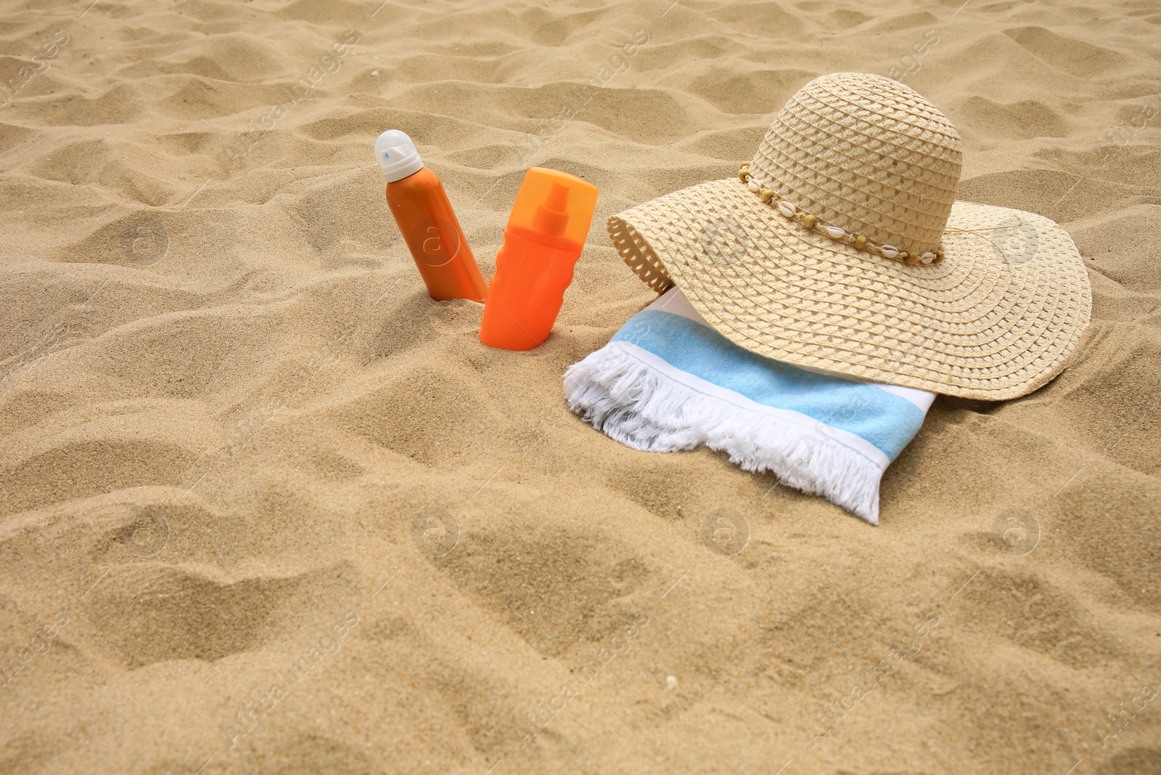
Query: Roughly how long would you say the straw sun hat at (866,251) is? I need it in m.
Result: About 0.415 meters.
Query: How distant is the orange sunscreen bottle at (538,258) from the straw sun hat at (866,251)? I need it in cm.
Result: approx 28.4 centimeters
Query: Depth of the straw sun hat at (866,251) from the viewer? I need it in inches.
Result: Around 28.6 inches.
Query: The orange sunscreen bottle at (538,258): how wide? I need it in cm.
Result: Best guess: 6.1 centimeters.
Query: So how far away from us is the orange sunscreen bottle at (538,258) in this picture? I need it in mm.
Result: 715 millimeters, roughly.
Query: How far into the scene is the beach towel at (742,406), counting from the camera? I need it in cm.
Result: 68.0 centimeters, roughly.
